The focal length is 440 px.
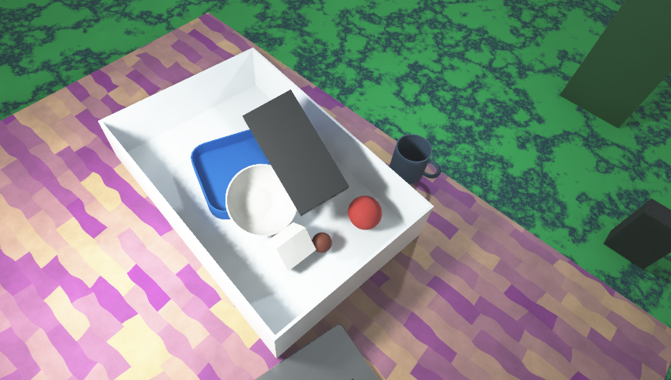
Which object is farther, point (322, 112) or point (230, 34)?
point (230, 34)

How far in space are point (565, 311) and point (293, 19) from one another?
81.05 inches

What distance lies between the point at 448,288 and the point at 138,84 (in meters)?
0.93

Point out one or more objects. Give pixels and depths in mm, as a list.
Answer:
- mug (415, 153): 1075 mm
- ball (322, 242): 898 mm
- block (290, 246): 862 mm
- box (296, 152): 870 mm

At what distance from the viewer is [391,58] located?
7.596 feet

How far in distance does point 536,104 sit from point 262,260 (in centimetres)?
183.8

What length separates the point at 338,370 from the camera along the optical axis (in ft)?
2.60

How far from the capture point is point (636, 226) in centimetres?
163.1

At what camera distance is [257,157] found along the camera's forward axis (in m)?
1.05

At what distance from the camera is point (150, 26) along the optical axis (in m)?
2.29

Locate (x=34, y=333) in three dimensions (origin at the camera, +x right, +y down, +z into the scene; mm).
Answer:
(-545, 260, 796)

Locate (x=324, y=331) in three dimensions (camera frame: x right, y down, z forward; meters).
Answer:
(-0.022, 0.270, 0.842)

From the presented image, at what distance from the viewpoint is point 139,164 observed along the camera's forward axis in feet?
3.33

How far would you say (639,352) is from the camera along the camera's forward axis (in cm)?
87.0

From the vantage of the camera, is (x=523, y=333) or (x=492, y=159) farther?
(x=492, y=159)

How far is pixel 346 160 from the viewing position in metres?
1.03

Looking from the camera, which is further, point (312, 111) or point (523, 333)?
point (312, 111)

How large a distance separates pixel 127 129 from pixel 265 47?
1431mm
